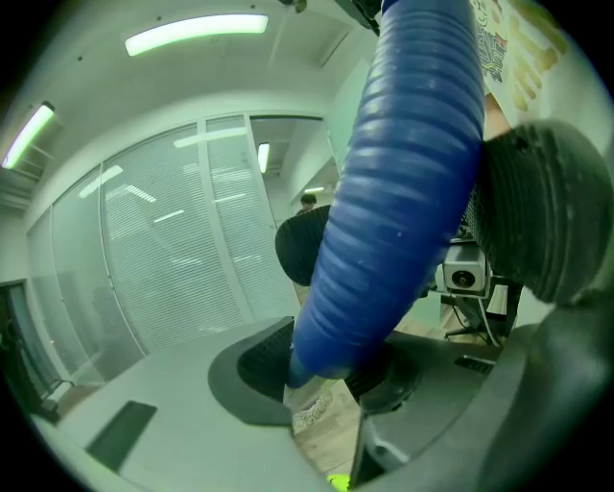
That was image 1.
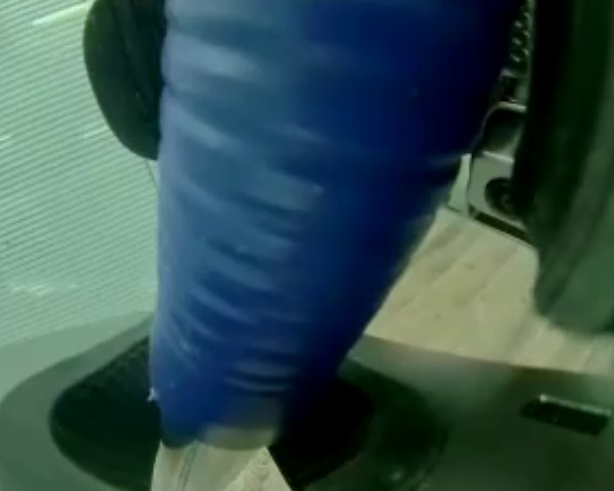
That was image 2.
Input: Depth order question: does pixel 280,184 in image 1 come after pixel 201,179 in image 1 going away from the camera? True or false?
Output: True
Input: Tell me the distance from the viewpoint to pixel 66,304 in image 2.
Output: Maybe 95.4 cm.
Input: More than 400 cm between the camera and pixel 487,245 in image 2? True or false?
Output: False
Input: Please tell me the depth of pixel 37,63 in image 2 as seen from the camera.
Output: 63.4 cm, roughly.
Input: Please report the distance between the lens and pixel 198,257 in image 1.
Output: Its depth is about 103.5 cm.
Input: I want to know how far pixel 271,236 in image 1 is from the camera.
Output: 127.8 cm, roughly.
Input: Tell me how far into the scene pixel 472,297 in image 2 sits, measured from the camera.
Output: Close to 146.3 cm.
